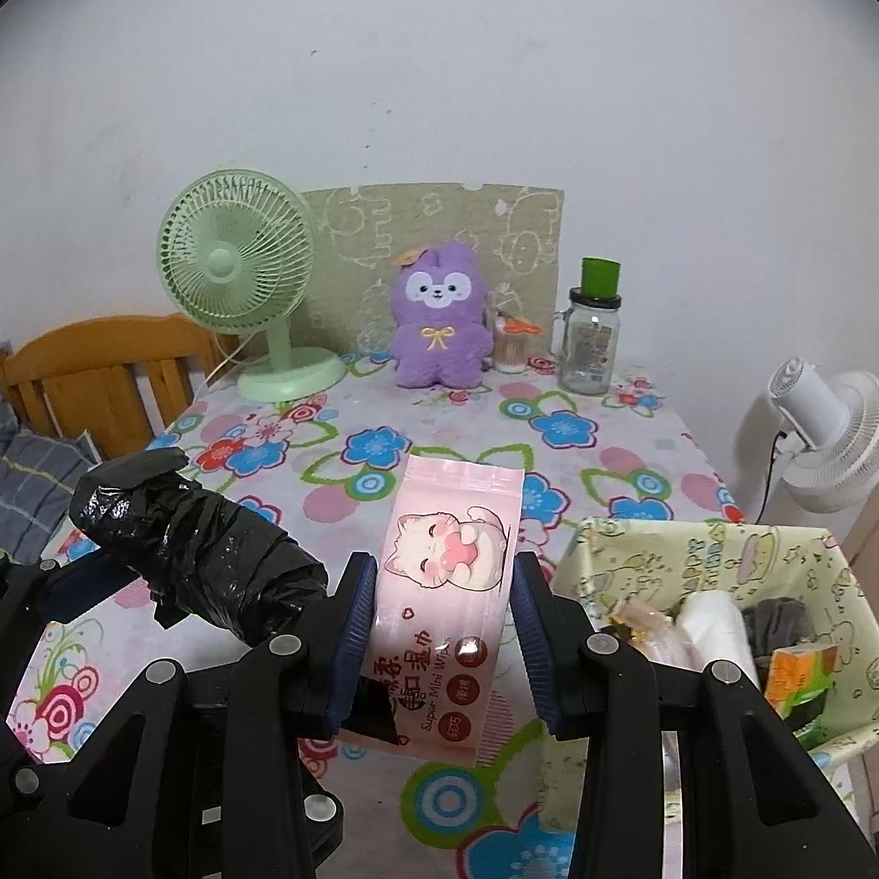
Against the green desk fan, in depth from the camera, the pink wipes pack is closer.
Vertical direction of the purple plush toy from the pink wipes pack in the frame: up
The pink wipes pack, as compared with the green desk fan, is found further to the right in the image.
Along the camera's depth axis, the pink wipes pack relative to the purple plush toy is closer.
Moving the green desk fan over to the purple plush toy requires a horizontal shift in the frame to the right.
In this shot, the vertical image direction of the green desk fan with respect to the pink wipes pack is up.
